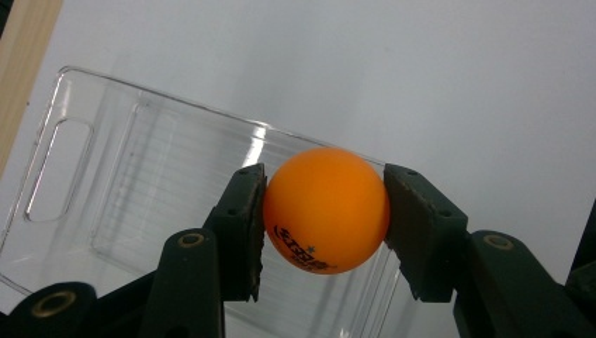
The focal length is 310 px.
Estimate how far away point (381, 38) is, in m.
0.251
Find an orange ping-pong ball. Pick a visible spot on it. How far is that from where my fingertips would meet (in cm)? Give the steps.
Where the fingertips would meet: at (324, 189), depth ≈ 11.4 cm
Orange ping-pong ball: at (326, 210), depth ≈ 7.3 cm
Forward = object depth - fingertip depth = 7.3 - 11.4 = -4.1 cm
Right of the fingertips ≈ -0.3 cm
Down from the fingertips ≈ 0.2 cm
Distance = √(forward² + right² + down²) = √((-4.1)² + (-0.3)² + 0.2²) = 4.1 cm
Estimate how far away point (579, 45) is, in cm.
22.3
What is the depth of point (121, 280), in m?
0.286
